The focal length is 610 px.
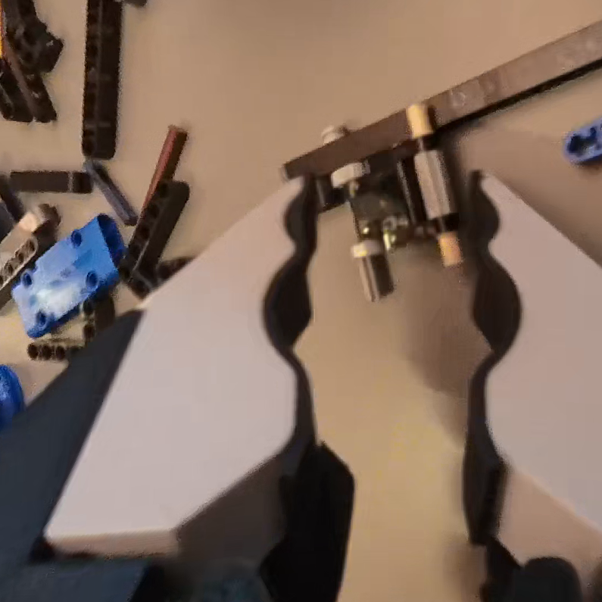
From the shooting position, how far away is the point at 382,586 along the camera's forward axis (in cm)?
17.7

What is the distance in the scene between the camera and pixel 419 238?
0.504ft

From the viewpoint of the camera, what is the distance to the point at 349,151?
161 mm

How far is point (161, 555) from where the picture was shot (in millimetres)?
68

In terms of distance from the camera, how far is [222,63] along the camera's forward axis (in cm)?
19.1

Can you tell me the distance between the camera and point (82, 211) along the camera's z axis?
23.7 centimetres

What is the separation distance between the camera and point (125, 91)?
21.7cm
